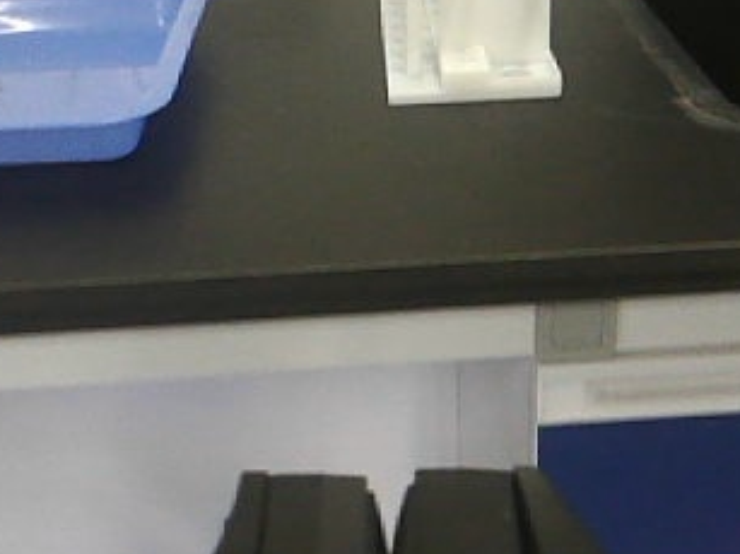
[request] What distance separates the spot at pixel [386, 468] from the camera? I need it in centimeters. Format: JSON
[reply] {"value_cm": 103.8}
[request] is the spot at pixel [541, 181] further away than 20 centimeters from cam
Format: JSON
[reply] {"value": true}
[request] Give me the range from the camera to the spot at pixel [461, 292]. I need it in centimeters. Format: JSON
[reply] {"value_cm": 52.5}
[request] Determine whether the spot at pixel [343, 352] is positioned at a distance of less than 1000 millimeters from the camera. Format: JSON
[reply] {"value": true}
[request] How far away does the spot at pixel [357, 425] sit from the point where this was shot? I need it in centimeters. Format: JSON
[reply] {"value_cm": 101.9}
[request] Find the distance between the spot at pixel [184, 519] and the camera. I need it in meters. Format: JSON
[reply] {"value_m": 1.056}
